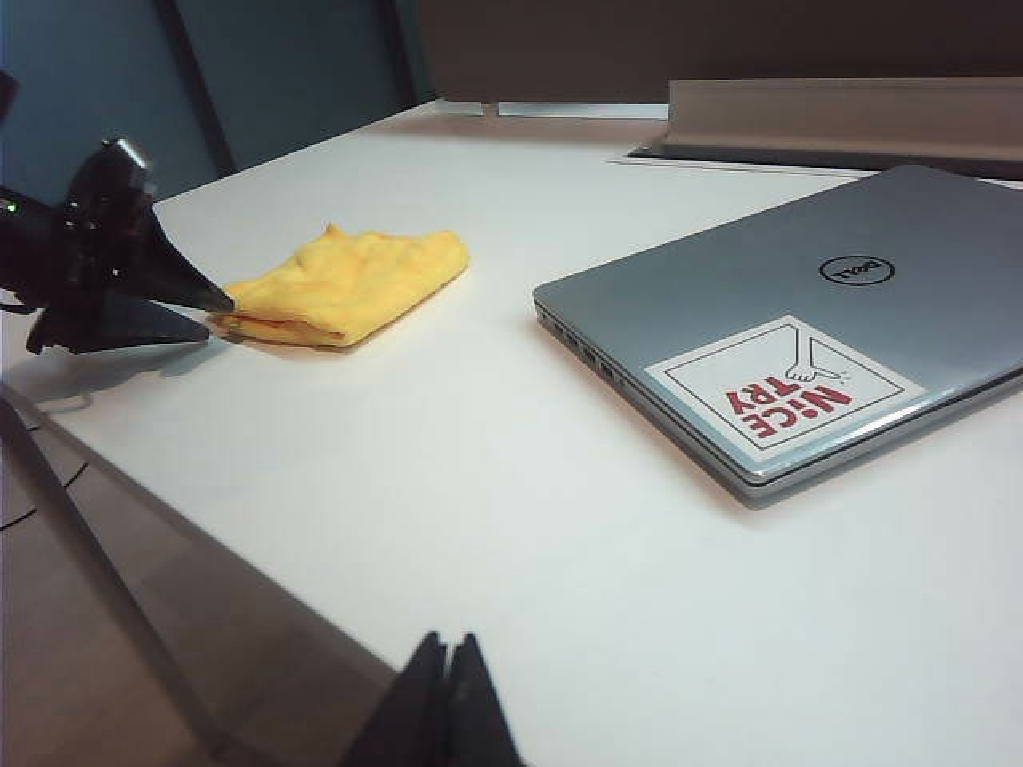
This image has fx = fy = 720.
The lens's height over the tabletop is 8.7 inches.
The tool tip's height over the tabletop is 5.6 inches.
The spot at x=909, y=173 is 0.7 inches above the tabletop.
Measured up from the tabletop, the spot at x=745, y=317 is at 0.7 inches.
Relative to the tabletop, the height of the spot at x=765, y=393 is 0.7 inches.
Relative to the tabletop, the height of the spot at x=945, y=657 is 0.0 inches.
